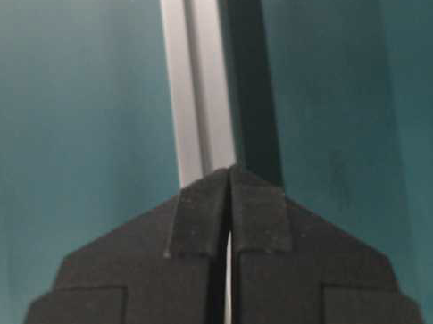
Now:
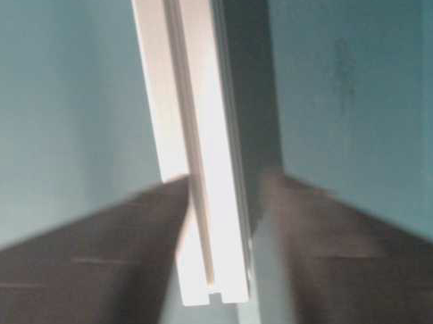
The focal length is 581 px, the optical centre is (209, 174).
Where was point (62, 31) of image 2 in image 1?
[112, 146]
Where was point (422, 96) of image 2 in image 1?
[399, 197]
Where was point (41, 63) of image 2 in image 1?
[93, 171]
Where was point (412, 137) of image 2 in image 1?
[395, 232]
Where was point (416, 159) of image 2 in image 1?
[401, 252]
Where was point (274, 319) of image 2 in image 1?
out of view
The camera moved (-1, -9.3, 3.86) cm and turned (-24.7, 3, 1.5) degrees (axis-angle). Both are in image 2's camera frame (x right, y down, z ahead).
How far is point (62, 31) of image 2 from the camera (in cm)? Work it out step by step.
Same point in image 1: (112, 146)
Lens distortion: small
With the camera's turn undone = (112, 146) rotated by (24.7, -3, -1.5) degrees = (61, -126)
Shift in y = -126 - 31 = -157 px
Pixels from centre = -126 - 174 = -300 px
Depth = (focal length * move down - pixels from centre * move ahead) / shift = (581 * (-9.3) - (-300) * 3.86) / (-157) = (-5403.3 - (-1158)) / (-157) = -4245.3 / (-157) = 27.0 cm
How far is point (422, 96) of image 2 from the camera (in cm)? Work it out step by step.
Same point in image 1: (399, 197)
Lens distortion: small
With the camera's turn undone = (399, 197) rotated by (24.7, -3, -1.5) degrees = (377, -69)
Shift in y = -69 - 96 = -165 px
Pixels from centre = -69 - 174 = -243 px
Depth = (focal length * move down - pixels from centre * move ahead) / shift = (581 * (-9.3) - (-243) * 3.86) / (-165) = (-5403.3 - (-937.98)) / (-165) = -4465.32 / (-165) = 27.1 cm
